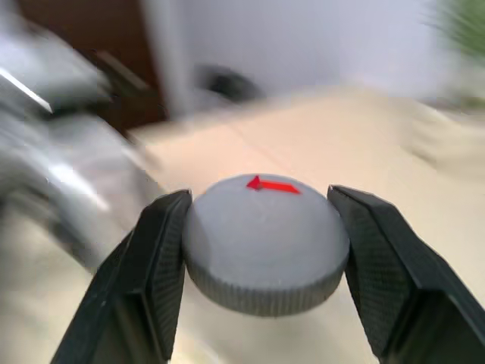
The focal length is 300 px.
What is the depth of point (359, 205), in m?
0.079
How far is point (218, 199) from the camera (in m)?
0.096
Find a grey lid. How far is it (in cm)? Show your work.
Location: (264, 243)
Endpoints: (184, 233), (347, 257)
Span in the image = √((347 - 184)² + (257 - 233)²) = 165 px
Physical span ≈ 4.5 cm
Distance = focal length · physical span / span in the image = 300 · 4.5 / 165 = 8.2 cm
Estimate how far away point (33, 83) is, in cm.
14.9
